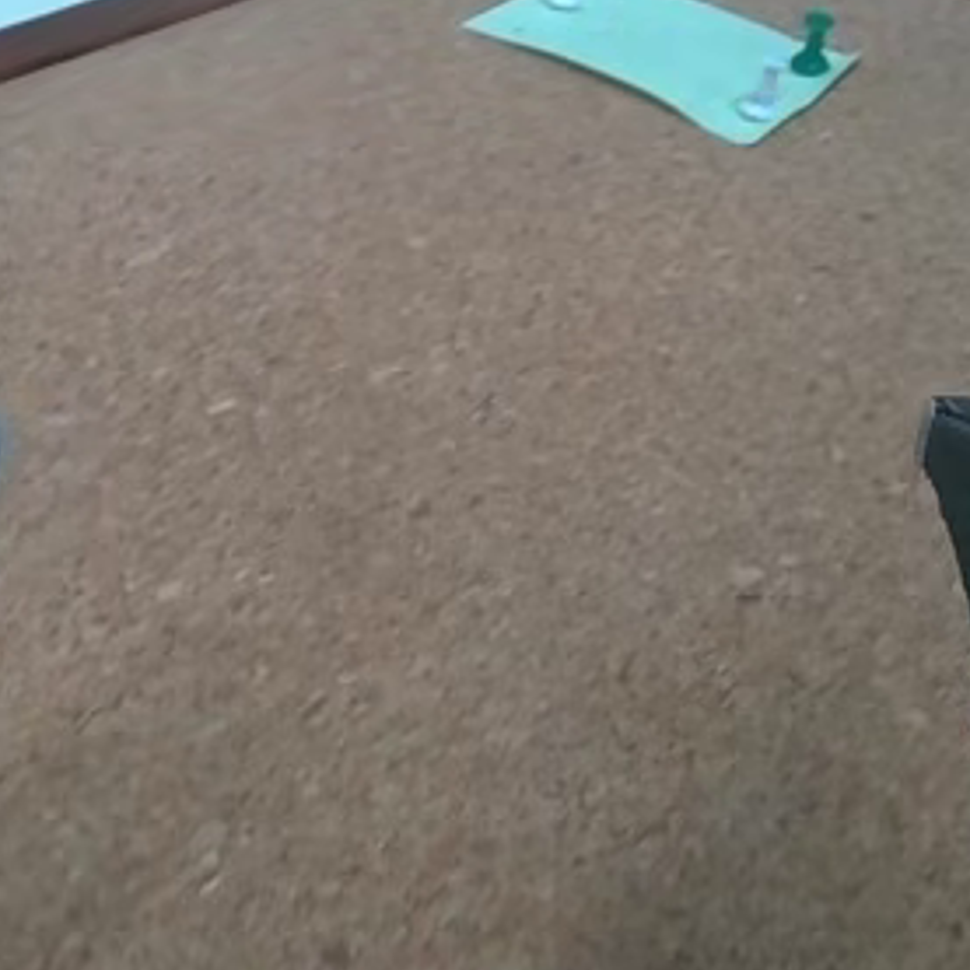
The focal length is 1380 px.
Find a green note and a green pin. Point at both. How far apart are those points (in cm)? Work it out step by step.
Green note: at (667, 43), depth: about 30.3 cm
Green pin: at (814, 61), depth: about 29.3 cm
Gap in the image plane: about 3.0 cm
Depth gap = 30.3 - 29.3 = 1.0 cm
Straight-line distance = sqrt(gap in the image plane^2 + depth gap^2) = sqrt(3.0^2 + 1.0^2) = 3.2 cm
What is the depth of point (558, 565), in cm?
18.0
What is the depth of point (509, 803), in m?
0.152
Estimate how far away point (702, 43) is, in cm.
30.4
